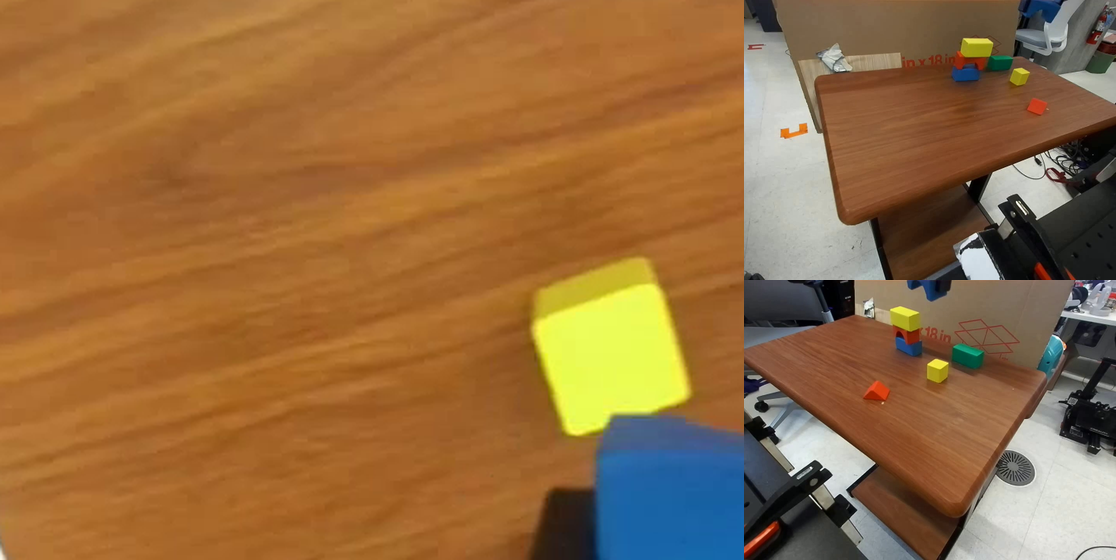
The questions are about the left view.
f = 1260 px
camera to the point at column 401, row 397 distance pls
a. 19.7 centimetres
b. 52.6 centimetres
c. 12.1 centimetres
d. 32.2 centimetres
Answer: d.
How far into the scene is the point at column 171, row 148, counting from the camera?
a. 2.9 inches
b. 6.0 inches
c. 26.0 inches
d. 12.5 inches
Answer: d.
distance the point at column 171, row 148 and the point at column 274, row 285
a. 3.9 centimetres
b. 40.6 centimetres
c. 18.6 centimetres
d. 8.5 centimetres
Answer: a.
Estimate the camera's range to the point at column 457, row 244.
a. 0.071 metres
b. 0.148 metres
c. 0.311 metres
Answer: c.
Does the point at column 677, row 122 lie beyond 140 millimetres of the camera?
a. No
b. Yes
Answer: b.
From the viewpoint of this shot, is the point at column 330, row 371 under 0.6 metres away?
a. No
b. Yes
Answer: b.
